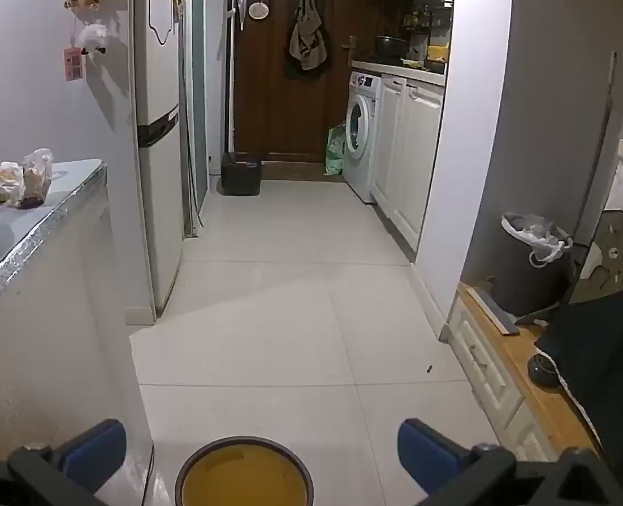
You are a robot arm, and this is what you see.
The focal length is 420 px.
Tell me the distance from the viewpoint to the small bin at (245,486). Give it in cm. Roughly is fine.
80 cm or so.
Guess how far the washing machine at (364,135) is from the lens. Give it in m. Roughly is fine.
2.61 m or so.
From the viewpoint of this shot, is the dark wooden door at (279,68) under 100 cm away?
No.
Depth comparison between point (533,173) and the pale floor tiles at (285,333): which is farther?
Looks like the pale floor tiles at (285,333).
